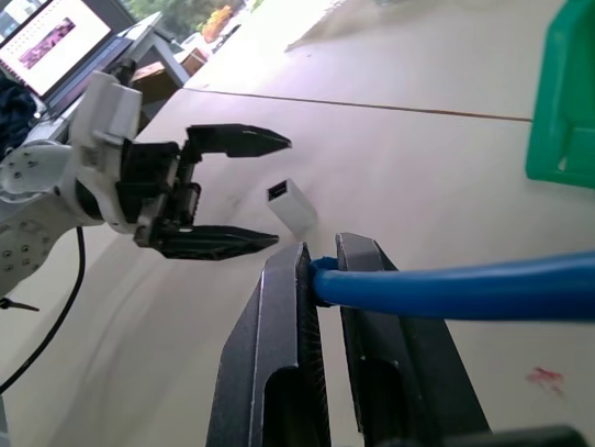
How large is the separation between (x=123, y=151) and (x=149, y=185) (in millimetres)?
27

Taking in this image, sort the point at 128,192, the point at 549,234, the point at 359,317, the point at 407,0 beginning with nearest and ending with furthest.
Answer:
the point at 359,317, the point at 549,234, the point at 128,192, the point at 407,0

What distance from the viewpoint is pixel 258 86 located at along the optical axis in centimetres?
54.1

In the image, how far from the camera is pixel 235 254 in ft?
0.97

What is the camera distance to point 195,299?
332 mm

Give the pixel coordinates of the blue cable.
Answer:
(491, 287)

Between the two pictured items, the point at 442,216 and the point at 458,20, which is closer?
the point at 442,216

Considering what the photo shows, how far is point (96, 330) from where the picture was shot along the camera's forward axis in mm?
377

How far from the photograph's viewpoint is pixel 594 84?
0.668ft

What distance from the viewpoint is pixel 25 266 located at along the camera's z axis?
31.1cm

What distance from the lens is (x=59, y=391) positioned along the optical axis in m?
0.35

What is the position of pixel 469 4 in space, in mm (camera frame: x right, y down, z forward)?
(151, -193, 385)

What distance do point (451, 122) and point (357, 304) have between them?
256 millimetres

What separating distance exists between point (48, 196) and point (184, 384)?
6.36 inches

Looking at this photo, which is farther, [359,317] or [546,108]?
[546,108]

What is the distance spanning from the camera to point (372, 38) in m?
0.44

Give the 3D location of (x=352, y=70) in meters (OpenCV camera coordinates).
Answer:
(0.054, -0.148, 0.424)

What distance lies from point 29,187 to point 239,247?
6.09 inches
